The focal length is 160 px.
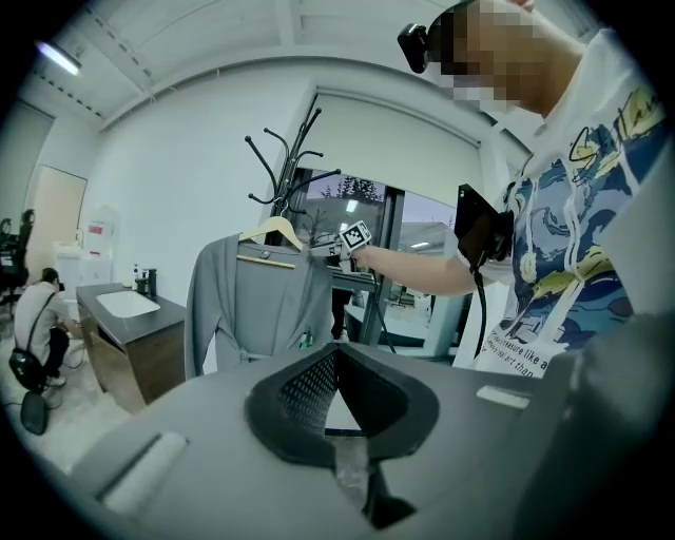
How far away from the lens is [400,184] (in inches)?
37.95

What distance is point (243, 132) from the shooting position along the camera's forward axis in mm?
755

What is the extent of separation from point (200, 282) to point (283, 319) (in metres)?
0.284

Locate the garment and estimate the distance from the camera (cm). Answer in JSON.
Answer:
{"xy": [258, 302], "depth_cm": 48.3}

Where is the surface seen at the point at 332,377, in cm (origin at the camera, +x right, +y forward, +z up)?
(-0.4, 9.3, -7.2)

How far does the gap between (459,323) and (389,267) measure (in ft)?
4.799

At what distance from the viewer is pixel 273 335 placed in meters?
0.498

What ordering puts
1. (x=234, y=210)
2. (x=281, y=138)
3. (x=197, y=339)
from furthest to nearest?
(x=234, y=210)
(x=281, y=138)
(x=197, y=339)

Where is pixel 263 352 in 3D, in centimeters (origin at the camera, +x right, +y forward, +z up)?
(-26.0, 48.6, -29.5)

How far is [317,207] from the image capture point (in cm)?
107.5

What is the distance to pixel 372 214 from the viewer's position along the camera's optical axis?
107.8 cm

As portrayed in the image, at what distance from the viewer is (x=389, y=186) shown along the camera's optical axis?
3.178 ft

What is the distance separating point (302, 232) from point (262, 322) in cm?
73.0

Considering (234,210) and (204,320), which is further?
(234,210)

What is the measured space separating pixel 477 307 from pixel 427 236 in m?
0.688

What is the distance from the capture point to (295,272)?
516 millimetres

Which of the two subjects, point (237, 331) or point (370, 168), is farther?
point (370, 168)

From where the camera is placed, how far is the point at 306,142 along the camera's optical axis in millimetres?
921
